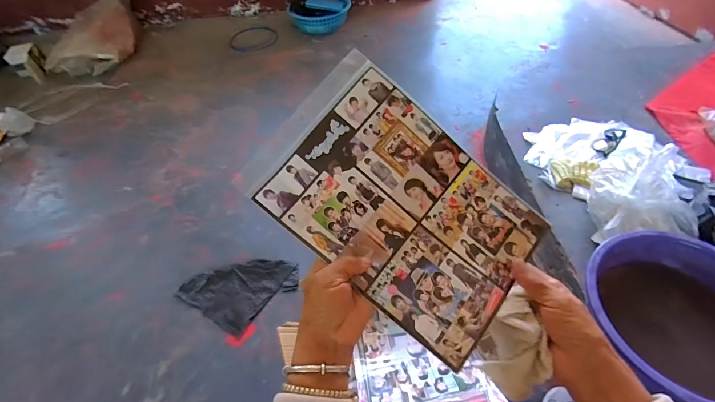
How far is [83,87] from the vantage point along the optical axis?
1589mm

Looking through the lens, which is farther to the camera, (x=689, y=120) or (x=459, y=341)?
(x=689, y=120)

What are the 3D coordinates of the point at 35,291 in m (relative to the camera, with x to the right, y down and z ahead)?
(-0.905, 0.254, 0.965)

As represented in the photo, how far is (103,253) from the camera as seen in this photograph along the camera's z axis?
104.4 cm

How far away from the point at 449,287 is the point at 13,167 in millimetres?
1782

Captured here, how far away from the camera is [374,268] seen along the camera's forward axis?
342 mm

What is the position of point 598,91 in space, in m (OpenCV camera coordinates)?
(0.723, -0.330, 1.032)

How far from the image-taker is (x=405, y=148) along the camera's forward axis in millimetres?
354

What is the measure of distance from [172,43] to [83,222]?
1162mm

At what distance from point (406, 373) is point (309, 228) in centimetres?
37.5

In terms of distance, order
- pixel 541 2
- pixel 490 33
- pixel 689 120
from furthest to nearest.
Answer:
pixel 541 2, pixel 490 33, pixel 689 120

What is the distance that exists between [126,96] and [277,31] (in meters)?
0.831

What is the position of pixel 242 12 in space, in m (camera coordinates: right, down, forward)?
(-0.695, -1.142, 2.086)

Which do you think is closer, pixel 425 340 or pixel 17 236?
pixel 425 340

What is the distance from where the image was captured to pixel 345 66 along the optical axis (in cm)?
35.6

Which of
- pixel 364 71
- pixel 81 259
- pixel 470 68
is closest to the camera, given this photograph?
pixel 364 71

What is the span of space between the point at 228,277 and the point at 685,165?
1.183 metres

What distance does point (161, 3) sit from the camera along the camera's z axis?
6.701 feet

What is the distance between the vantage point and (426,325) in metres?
0.325

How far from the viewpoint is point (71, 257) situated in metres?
1.030

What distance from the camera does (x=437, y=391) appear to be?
530 millimetres

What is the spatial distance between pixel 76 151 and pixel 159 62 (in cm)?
61.1

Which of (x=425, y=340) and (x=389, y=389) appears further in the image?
(x=389, y=389)
